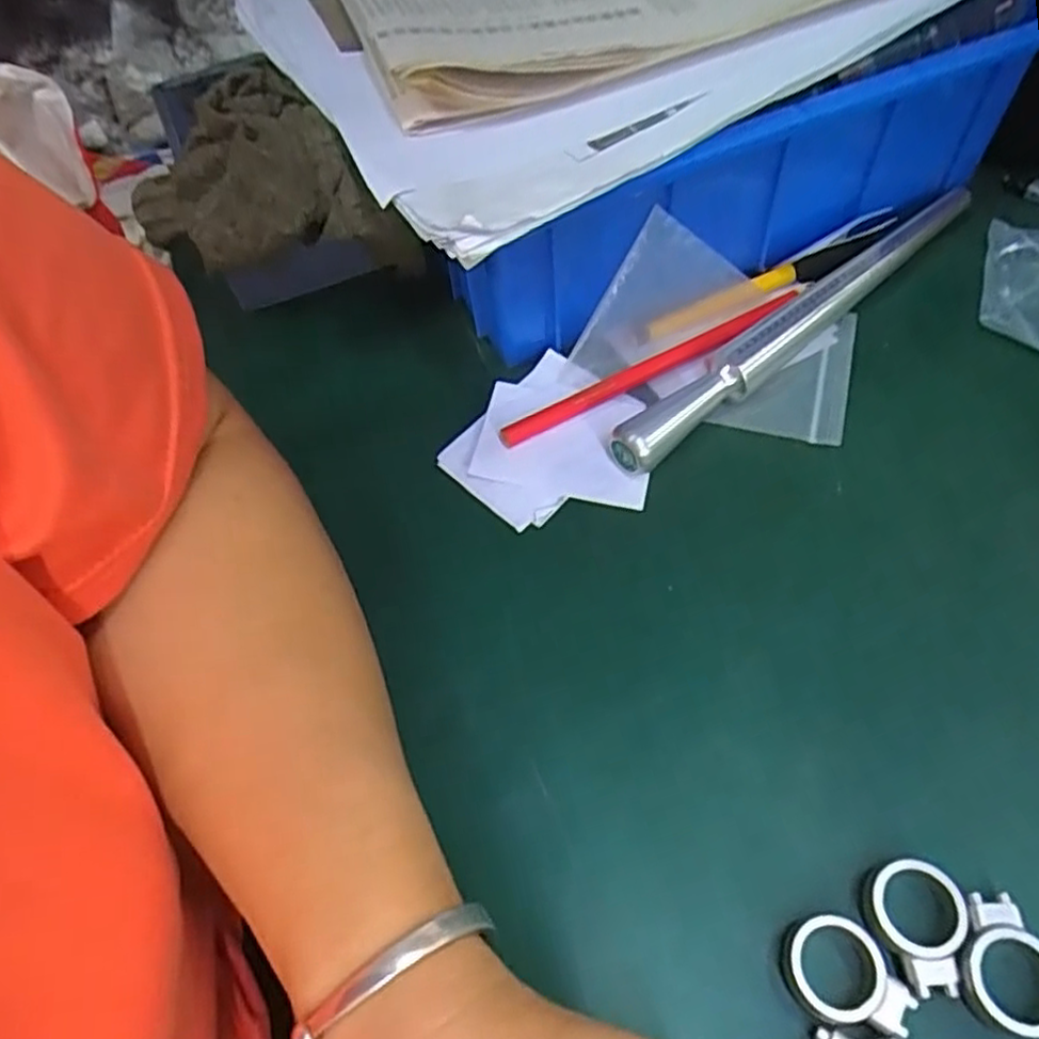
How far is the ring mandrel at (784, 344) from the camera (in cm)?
33.3
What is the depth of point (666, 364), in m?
0.32
